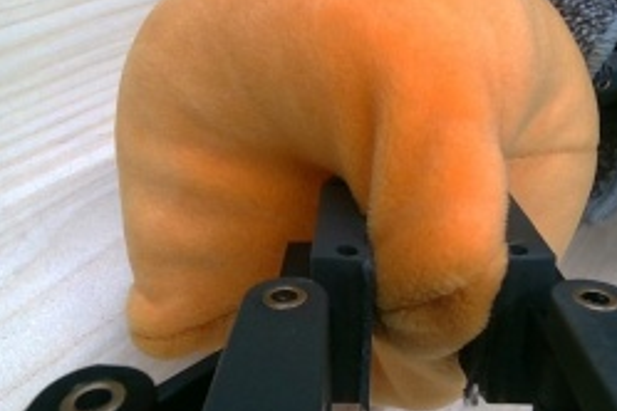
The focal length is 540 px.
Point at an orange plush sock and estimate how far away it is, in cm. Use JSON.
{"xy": [358, 102], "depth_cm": 8.1}
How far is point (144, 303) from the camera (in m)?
0.131
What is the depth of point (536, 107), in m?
0.092
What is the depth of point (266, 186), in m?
0.101
